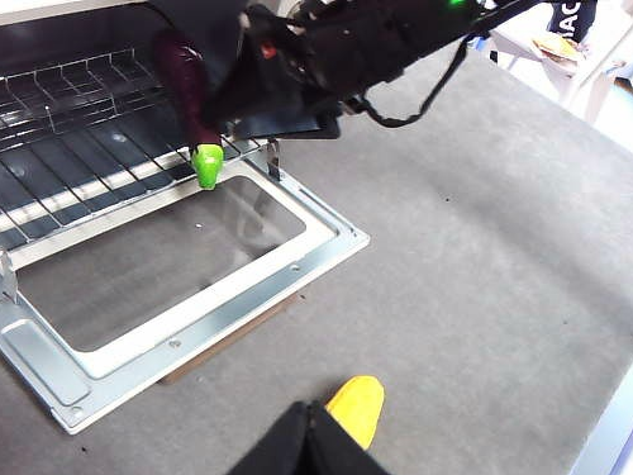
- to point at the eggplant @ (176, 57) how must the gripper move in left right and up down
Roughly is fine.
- Aiming the tool tip at the eggplant without moving forward requires 10 cm to the left and 9 cm up.
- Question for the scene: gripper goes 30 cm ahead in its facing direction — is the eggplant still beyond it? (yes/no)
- Yes.
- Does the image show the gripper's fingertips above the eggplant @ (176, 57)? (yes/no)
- No.
